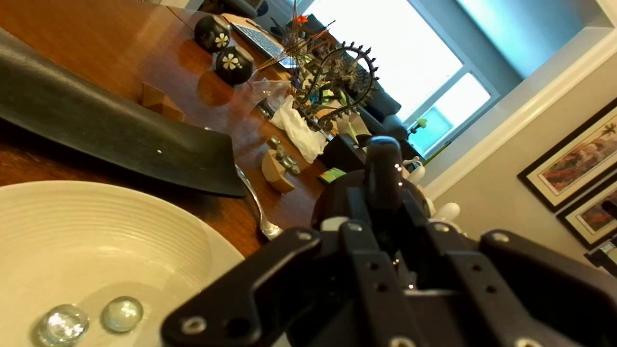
The spot at pixel (160, 262) appears at a camera distance of 25.1 centimeters.
Checking the spot at pixel (182, 173) against the spot at pixel (592, 153), the one with less depth is the spot at pixel (182, 173).
The camera sees the spot at pixel (522, 164) at a depth of 231.6 centimeters.
The spot at pixel (530, 84) sits 234.1 centimeters from the camera.
The distance between the camera and the spot at pixel (11, 241) comes out to 18.1 centimeters.
The spot at pixel (311, 292) lies at roughly 12.1 centimeters from the camera.
